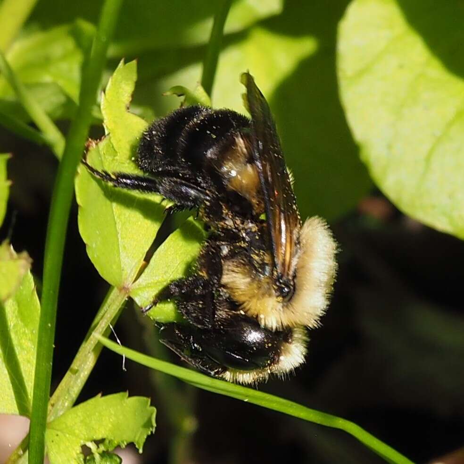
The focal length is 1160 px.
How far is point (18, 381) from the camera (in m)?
0.06
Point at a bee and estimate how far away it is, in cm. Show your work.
Pixel: (241, 242)
Edge pixels: (203, 108), (269, 375)
Apparent size = sqrt((269 - 203)^2 + (375 - 108)^2) = 275 px
Actual size ≈ 1.6 cm
Depth = focal length * actual size / apparent size = 1160 * 1.6 / 275 = 6.7 cm
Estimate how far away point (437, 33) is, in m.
0.08
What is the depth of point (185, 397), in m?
0.09
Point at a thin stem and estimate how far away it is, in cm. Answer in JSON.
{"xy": [86, 355], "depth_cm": 6.3}
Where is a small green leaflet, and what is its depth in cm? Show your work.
Pixel: (109, 205)
Edge pixels: (117, 286), (120, 63)
Apparent size = sqrt((120 - 117)^2 + (286 - 63)^2) = 223 px
Actual size ≈ 1.3 cm
Depth = focal length * actual size / apparent size = 1160 * 1.3 / 223 = 6.8 cm
